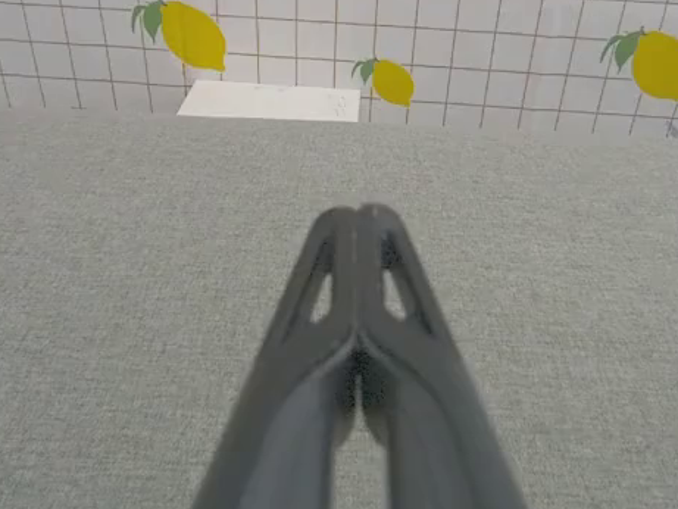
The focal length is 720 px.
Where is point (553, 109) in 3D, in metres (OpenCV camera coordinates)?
(0.278, -0.190, 0.936)

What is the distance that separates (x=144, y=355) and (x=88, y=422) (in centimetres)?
3.2

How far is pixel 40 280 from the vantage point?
0.297 metres

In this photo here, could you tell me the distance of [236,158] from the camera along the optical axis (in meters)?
0.386

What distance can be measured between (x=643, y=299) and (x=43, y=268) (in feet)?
0.805

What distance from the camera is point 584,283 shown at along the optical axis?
300 millimetres

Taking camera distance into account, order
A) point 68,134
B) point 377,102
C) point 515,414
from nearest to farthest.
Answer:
point 515,414
point 68,134
point 377,102

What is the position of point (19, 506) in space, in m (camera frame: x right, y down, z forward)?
(-0.093, 0.073, 0.215)

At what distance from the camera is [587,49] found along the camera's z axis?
2.909 feet

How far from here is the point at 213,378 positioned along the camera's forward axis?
255 millimetres

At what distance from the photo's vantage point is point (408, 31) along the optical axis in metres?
0.887

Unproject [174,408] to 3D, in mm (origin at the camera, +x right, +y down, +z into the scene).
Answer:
(-55, 50, 245)

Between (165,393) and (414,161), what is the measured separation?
0.192 m

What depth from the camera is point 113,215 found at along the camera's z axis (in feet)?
1.103

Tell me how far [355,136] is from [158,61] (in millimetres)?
610

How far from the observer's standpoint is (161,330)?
10.78 inches

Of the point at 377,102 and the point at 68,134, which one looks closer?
the point at 68,134

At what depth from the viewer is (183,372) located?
257 mm

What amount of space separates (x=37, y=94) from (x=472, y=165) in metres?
0.781

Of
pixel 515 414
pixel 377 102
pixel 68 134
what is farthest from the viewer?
pixel 377 102

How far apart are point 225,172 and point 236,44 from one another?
59.3 cm

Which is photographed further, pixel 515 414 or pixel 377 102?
pixel 377 102
